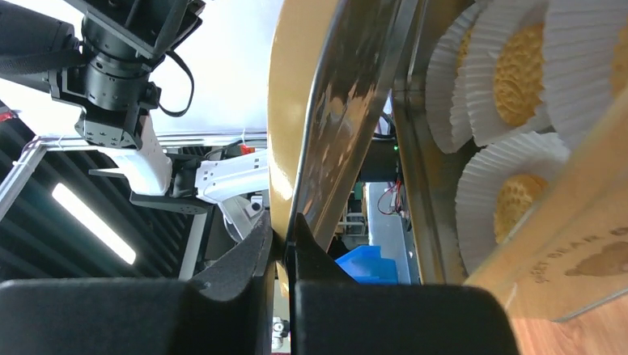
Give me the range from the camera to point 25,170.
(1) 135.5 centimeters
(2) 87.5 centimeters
2
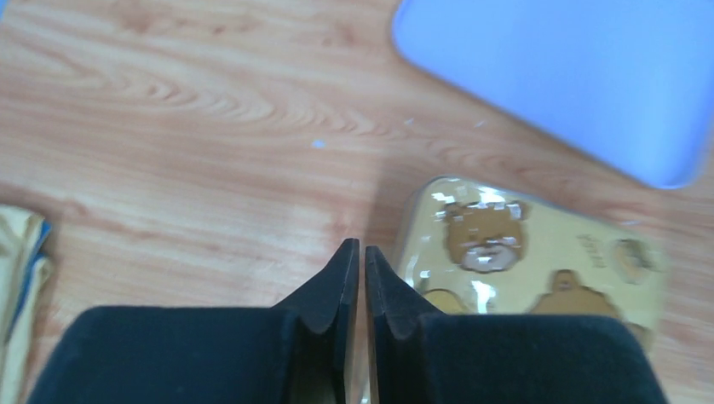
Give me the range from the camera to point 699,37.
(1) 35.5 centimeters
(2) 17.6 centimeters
1
